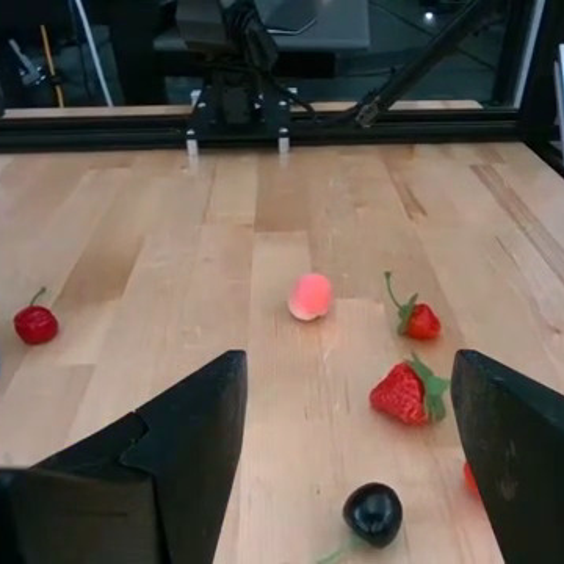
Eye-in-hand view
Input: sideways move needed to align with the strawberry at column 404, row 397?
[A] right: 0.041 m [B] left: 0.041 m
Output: A
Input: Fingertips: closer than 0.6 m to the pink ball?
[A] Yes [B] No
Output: A
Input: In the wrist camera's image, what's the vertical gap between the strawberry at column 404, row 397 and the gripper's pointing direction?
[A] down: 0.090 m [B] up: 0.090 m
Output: A
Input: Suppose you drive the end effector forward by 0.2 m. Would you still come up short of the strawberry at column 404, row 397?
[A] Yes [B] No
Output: B
